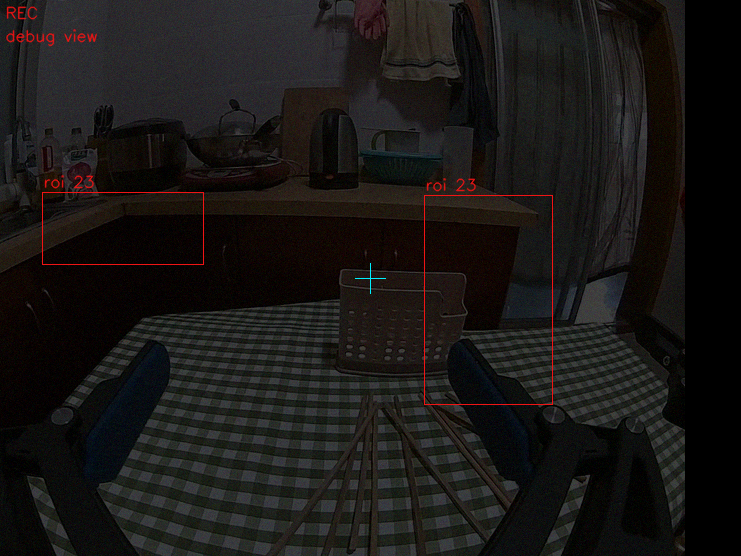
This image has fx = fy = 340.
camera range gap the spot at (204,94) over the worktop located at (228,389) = 73 centimeters.
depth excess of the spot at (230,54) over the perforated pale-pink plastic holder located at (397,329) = 65 centimeters.
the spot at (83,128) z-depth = 108 centimeters.
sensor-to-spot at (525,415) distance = 7 centimeters.
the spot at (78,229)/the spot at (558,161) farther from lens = The spot at (558,161).
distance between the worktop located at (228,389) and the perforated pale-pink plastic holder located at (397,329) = 25 centimeters.
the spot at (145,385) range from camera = 9 centimeters.
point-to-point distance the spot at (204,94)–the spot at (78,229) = 87 centimeters.
